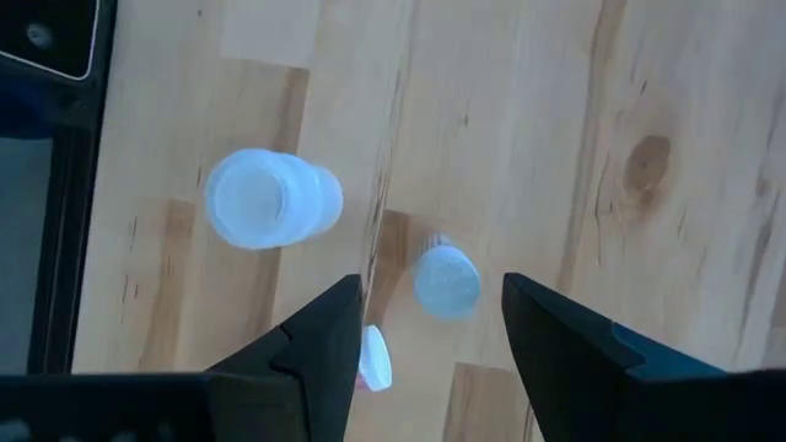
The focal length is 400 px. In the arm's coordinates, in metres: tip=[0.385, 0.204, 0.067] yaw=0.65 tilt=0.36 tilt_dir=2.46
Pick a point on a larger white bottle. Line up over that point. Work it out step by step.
Larger white bottle: at (267, 200)
Spot straight below the gripper: (438, 261)
Error right in the picture ≈ -0.050 m
Error up in the picture ≈ 0.025 m
Picture right, in the arm's axes = (cos(yaw), sin(yaw)) = (cos(0.65), sin(0.65)) = (0.796, 0.605)
Picture up, in the arm's axes = (-sin(yaw), cos(yaw)) = (-0.605, 0.796)
Move = error right · picture right + error up · picture up = -0.050 · (0.796, 0.605) + 0.025 · (-0.605, 0.796) = (-0.055, -0.010) m
Target = tip + move = (0.385, 0.204) + (-0.055, -0.010) = (0.330, 0.194) m
Distance to move = √((-0.055)² + (-0.010)²) = 0.056 m
Lined up already (within 0.02 m)? 0.056 ≥ 0.02, so no
